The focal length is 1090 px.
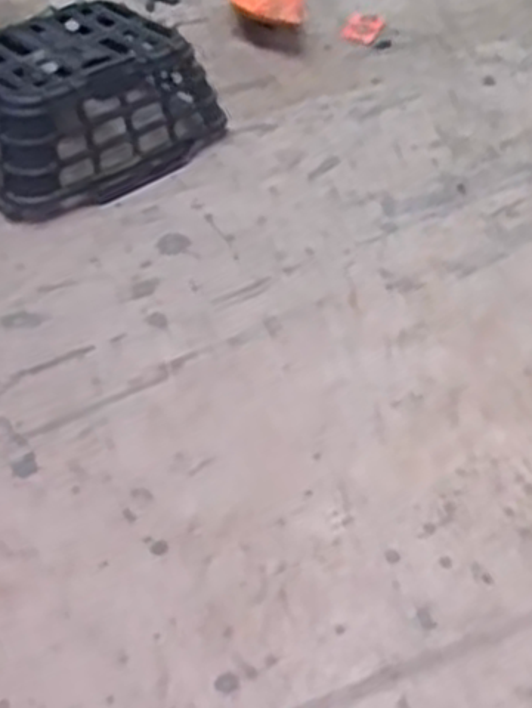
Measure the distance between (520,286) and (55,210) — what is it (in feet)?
1.713

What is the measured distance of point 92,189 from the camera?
1.238 m

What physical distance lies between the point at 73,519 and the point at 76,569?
0.051m

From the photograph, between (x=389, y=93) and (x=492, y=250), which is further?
(x=389, y=93)

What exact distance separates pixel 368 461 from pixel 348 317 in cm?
19.0

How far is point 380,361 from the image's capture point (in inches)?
43.46

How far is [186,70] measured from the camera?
127.0 cm

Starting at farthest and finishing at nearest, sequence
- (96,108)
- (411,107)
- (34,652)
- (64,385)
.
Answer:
(411,107), (96,108), (64,385), (34,652)

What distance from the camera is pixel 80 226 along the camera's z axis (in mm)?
1206

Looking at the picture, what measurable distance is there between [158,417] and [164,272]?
0.648 ft

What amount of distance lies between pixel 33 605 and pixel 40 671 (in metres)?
0.058

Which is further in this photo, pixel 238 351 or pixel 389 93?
pixel 389 93

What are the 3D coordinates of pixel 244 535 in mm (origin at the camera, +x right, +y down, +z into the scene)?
(-17, 156, 961)

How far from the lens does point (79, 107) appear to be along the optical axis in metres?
1.187

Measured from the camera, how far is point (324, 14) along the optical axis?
1534mm

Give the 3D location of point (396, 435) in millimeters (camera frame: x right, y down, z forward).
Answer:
(126, 77, 1045)

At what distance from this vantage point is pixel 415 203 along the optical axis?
1.284 metres

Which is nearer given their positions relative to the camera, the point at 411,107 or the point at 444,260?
the point at 444,260

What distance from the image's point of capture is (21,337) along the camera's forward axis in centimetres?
109.9

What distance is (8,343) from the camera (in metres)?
1.090

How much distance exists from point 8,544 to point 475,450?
0.428 m

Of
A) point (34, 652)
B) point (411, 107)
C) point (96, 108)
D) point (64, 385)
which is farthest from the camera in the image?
point (411, 107)

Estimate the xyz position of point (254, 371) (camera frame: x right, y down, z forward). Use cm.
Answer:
(-1.0, 1.7, 108.5)
